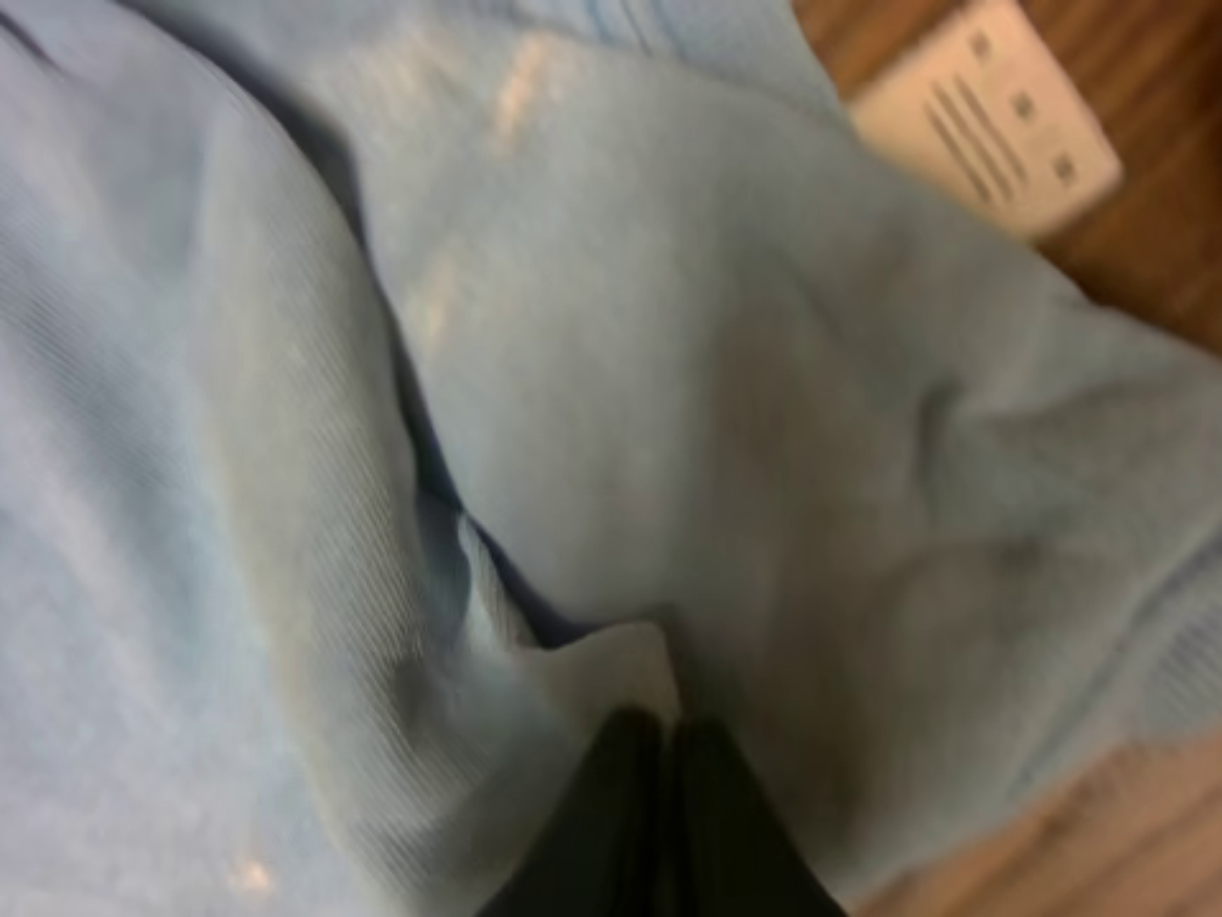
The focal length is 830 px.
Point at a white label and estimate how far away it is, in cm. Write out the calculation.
Pixel: (976, 115)
Opposite edges: (921, 44), (1051, 230)
Span in the image = √((1051 - 921)² + (230 - 44)²) = 227 px
Real span ≈ 2.7 cm
Depth = focal length × real span / span in the image = 830 × 2.7 / 227 = 9.9 cm
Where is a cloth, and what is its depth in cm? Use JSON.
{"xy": [416, 309], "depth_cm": 10.2}
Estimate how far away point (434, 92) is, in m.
0.096
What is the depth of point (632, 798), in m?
0.072
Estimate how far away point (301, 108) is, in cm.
9.7
